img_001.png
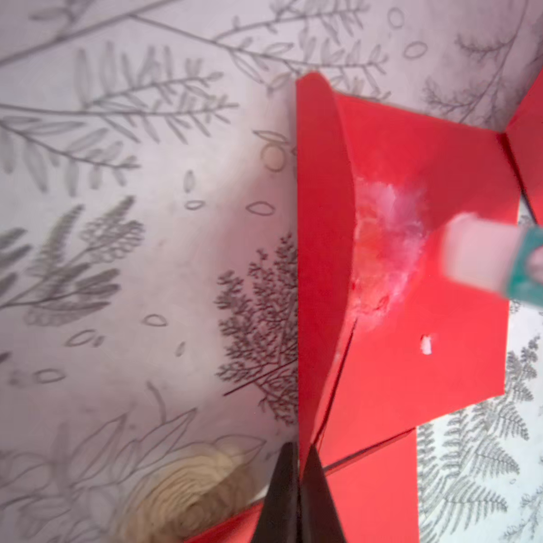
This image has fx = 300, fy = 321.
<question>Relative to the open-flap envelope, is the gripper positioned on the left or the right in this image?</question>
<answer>left</answer>
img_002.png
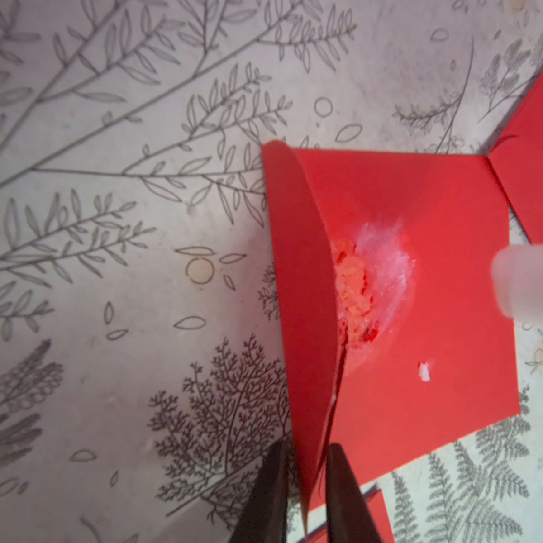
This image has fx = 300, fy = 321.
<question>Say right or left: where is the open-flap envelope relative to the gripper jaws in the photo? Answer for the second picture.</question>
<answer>right</answer>
